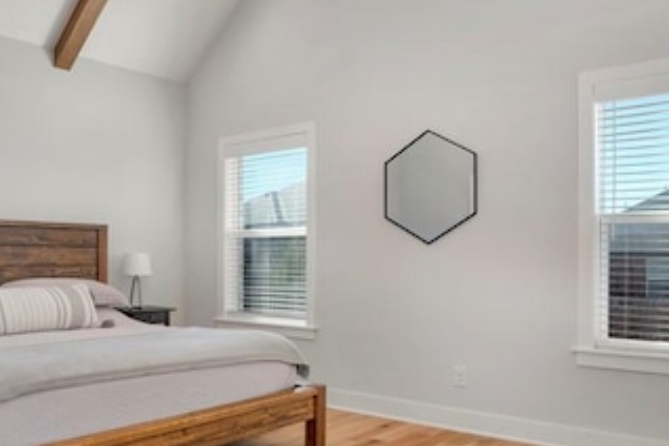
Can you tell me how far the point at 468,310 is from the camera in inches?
173

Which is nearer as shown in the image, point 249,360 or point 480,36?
point 249,360

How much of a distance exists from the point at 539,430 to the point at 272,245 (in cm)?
243

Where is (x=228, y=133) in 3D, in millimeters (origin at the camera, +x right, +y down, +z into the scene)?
(-910, -742, 5729)

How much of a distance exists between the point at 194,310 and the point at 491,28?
3.26 m

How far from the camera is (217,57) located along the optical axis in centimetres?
583

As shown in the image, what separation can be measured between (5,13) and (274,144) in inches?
84.1

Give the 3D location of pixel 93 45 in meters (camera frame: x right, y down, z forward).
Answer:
(-1.87, -1.37, 5.20)

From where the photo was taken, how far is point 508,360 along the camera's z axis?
4.24m

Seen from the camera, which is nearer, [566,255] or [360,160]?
[566,255]

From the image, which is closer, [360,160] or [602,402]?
[602,402]

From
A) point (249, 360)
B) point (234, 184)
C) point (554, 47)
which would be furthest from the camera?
point (234, 184)

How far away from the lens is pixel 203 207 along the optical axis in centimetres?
589

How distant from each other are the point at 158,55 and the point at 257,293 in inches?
84.3

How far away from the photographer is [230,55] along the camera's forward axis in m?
5.74

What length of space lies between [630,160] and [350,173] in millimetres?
1792

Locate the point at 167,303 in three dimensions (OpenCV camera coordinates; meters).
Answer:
(-1.48, 0.72, 5.81)

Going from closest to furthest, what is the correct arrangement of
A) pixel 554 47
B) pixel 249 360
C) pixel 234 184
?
pixel 249 360 → pixel 554 47 → pixel 234 184

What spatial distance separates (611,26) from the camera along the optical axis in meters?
4.05

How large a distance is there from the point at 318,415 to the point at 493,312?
1.29 meters

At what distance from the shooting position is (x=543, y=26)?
4267 millimetres

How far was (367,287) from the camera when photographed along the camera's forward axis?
485cm

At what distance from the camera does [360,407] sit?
4796 mm
